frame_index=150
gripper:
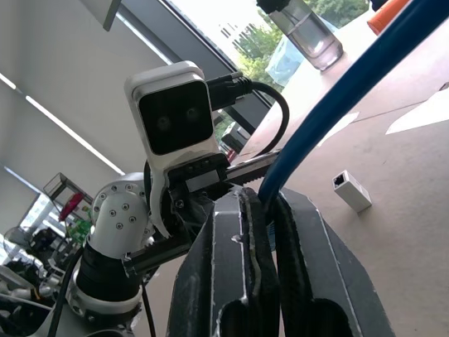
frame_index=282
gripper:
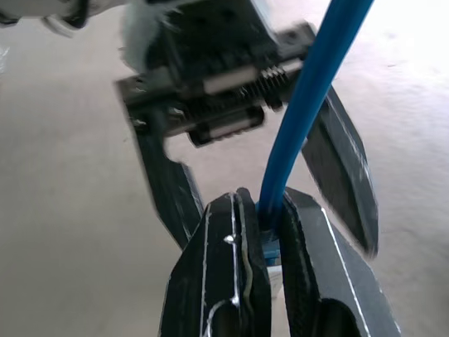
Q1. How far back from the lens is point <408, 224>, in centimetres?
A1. 15.4 cm

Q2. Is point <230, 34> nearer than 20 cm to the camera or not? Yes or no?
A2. Yes

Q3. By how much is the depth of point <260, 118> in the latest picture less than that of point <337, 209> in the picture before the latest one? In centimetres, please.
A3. 18.8 cm

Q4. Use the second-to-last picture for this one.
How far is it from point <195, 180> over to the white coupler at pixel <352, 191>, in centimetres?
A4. 16.6 cm

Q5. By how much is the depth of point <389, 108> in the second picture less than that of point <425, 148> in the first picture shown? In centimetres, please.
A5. 8.6 cm

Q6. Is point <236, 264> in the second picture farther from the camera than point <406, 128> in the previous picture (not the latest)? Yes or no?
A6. No

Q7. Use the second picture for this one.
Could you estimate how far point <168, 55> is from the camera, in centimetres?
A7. 11.8 cm

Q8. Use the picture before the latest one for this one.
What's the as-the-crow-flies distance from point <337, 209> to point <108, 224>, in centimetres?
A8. 21.8 cm

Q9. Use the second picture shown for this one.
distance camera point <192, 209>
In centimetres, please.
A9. 11.1 cm

